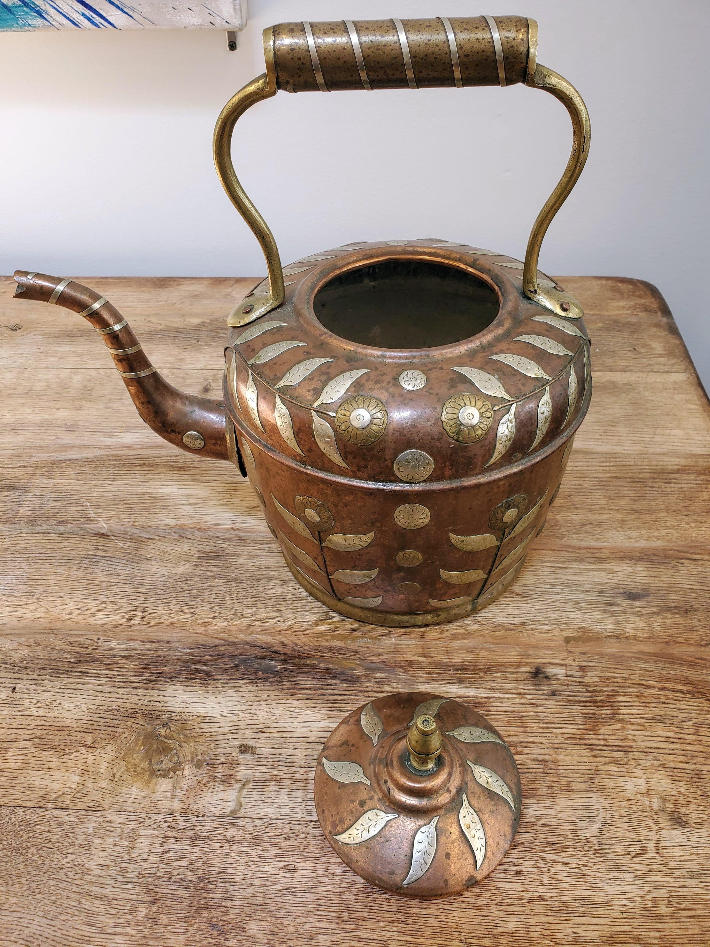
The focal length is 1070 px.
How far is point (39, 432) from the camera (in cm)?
83.0
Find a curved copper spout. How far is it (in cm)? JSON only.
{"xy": [137, 368], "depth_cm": 66.2}
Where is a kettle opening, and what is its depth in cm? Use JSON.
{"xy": [406, 305], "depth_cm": 68.7}
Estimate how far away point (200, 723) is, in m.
0.631
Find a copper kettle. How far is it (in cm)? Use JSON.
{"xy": [389, 357], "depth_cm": 56.9}
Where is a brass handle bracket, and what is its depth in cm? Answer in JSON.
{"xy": [241, 194], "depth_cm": 59.7}
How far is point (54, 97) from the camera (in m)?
0.916
